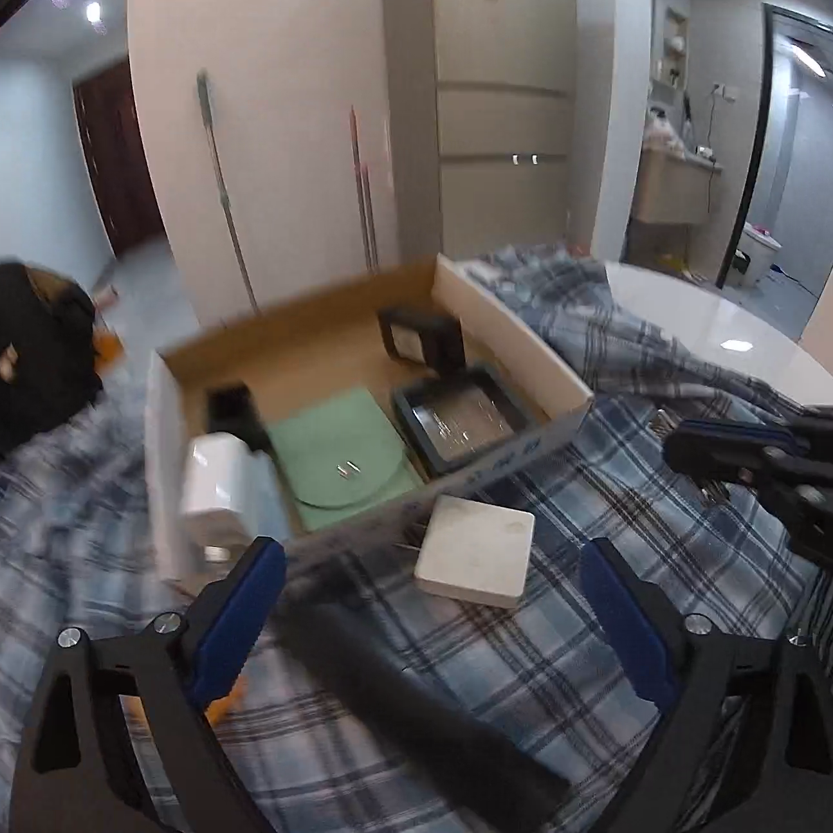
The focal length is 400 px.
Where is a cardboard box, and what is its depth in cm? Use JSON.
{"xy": [563, 377], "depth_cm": 22.7}
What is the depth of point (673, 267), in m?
2.150
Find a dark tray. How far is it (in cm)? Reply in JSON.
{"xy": [460, 417], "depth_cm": 24.5}
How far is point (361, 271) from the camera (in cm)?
162.2
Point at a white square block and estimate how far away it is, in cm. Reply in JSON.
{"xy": [475, 556], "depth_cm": 17.2}
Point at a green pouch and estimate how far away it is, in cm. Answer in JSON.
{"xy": [339, 455], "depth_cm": 22.6}
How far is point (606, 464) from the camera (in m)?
0.229
